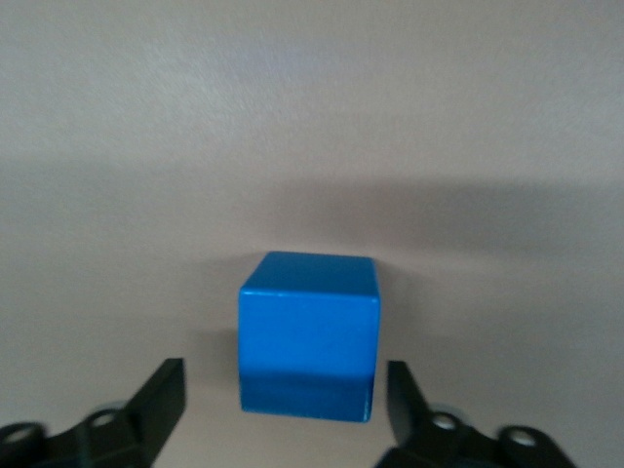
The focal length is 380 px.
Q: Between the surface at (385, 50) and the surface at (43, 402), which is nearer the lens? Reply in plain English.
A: Of the surface at (43, 402) and the surface at (385, 50), the lower depth value goes to the surface at (385, 50).
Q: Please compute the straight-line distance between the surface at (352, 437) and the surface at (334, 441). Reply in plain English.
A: The segment joining the surface at (352, 437) and the surface at (334, 441) has a length of 0.4 in.
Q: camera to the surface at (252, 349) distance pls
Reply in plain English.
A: The camera depth at the surface at (252, 349) is 5.2 in.
